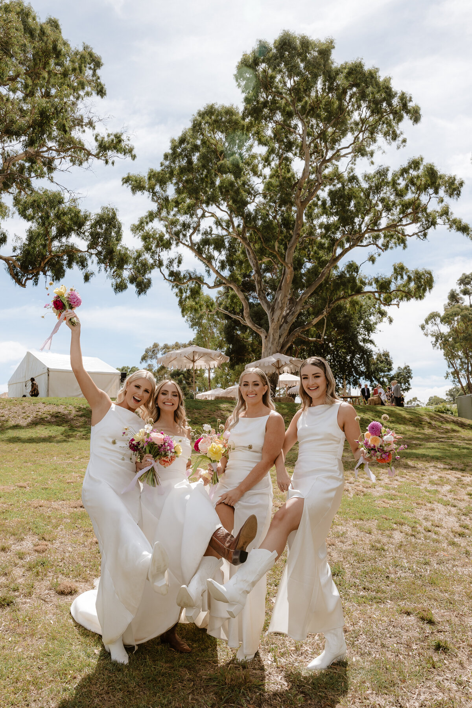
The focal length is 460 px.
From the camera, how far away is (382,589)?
5012mm

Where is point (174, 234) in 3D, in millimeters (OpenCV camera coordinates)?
(-2947, -5697, 21797)

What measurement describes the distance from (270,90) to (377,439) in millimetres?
20600

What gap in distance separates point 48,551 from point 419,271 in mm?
21471

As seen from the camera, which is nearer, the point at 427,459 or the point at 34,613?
the point at 34,613

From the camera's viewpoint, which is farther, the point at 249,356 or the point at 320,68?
the point at 249,356

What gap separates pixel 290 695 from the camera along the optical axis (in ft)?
10.3

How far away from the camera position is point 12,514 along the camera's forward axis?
22.4ft

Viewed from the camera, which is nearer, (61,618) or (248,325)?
(61,618)

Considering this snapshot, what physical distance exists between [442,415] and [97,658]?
2329 cm

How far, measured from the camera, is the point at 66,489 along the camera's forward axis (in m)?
8.45

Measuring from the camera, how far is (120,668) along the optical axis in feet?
10.8

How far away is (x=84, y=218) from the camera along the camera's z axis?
18.1 m

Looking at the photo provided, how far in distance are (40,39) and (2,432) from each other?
14397 mm

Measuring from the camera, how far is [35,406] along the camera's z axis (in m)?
17.4

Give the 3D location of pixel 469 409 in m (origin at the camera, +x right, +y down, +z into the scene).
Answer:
(14.13, 3.36, 27.69)

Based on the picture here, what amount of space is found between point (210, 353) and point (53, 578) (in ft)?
55.5

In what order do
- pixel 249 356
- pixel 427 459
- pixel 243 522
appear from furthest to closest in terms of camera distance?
1. pixel 249 356
2. pixel 427 459
3. pixel 243 522

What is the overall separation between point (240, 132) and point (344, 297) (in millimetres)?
9340

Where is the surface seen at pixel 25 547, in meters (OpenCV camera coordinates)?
(-2.61, 2.40, 5.67)

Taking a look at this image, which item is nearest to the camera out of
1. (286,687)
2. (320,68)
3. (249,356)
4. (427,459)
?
(286,687)

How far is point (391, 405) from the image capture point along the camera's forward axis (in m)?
26.1

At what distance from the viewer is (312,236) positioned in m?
22.4
